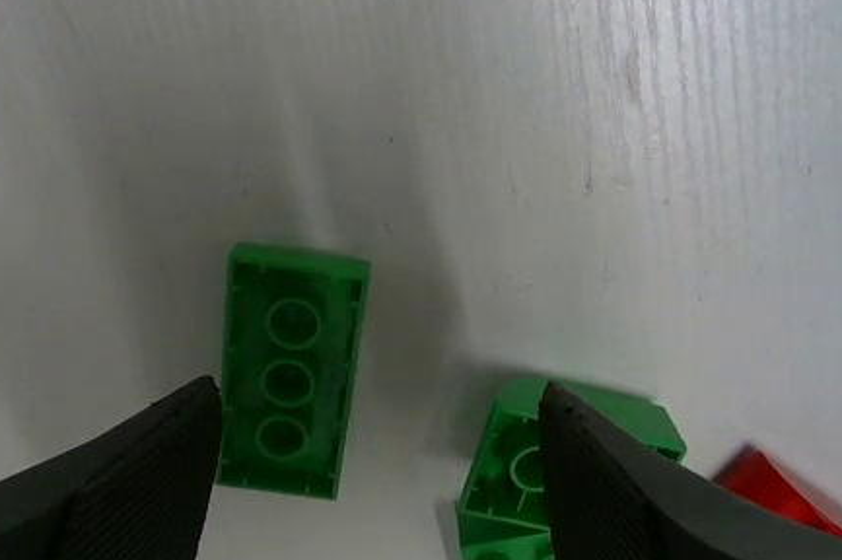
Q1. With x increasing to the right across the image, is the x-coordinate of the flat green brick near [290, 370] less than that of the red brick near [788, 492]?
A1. yes

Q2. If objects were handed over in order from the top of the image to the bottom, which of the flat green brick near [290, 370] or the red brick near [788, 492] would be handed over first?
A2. the flat green brick

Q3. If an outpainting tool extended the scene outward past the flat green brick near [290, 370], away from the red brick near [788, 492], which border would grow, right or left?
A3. left

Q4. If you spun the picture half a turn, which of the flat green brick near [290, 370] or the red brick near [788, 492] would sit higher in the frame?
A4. the red brick

